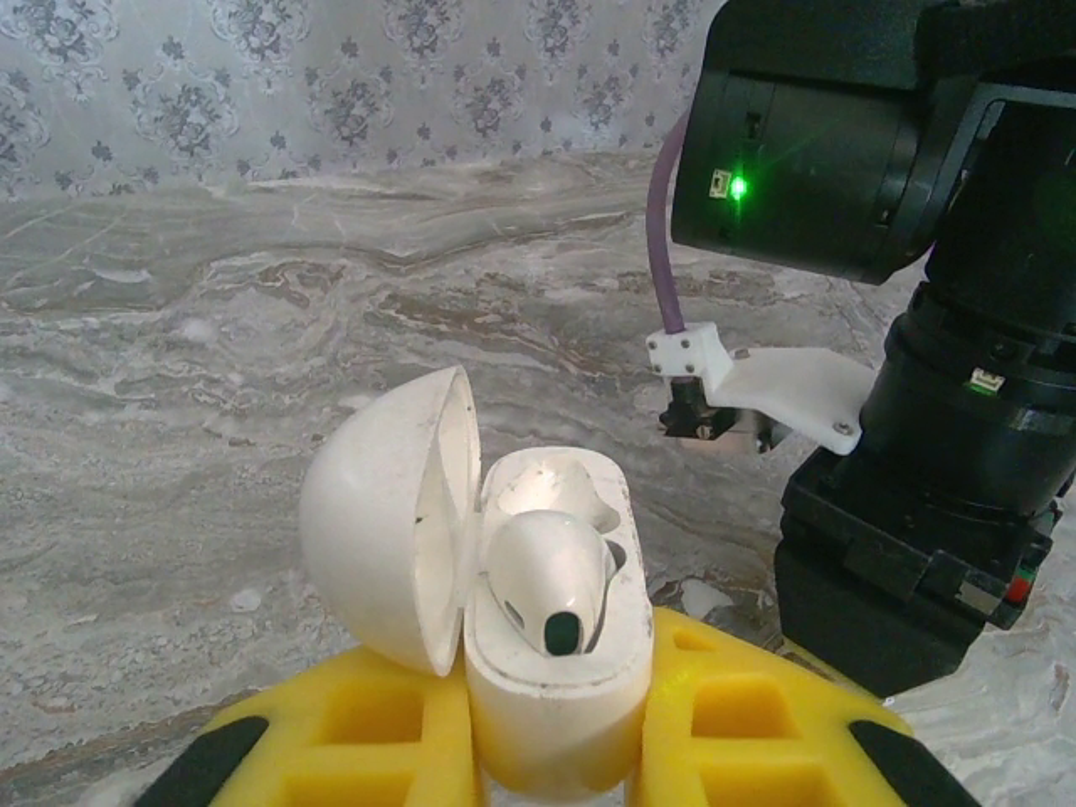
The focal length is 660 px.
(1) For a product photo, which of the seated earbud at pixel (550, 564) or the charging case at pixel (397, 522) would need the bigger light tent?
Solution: the charging case
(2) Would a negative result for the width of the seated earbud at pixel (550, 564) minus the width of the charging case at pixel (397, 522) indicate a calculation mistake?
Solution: no
